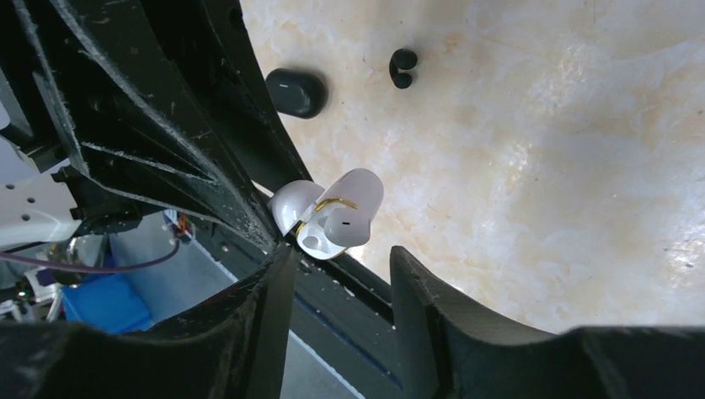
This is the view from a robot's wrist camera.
Which is more close to camera, pixel (635,261) or pixel (42,272)?
A. pixel (42,272)
B. pixel (635,261)
Answer:
B. pixel (635,261)
What's the range from the camera to pixel (76,289)?
A. 19.6 cm
B. 10.1 cm
C. 38.4 cm
D. 74.9 cm
Answer:
D. 74.9 cm
Please estimate how far pixel (244,45) lies from pixel (27,71).
A. 12.2 cm
B. 3.8 cm
C. 21.9 cm
D. 6.8 cm
Answer:
D. 6.8 cm
For this image, determine the depth of pixel (192,22).
A. 8.3 cm
B. 29.3 cm
C. 19.3 cm
D. 12.7 cm
Answer:
D. 12.7 cm
How far does the camera sit from pixel (27,71)?
A. 7.6 cm
B. 11.4 cm
Answer:
B. 11.4 cm
Range to pixel (244,45)?
A. 7.9 cm
B. 23.2 cm
C. 13.6 cm
D. 4.7 cm
Answer:
C. 13.6 cm
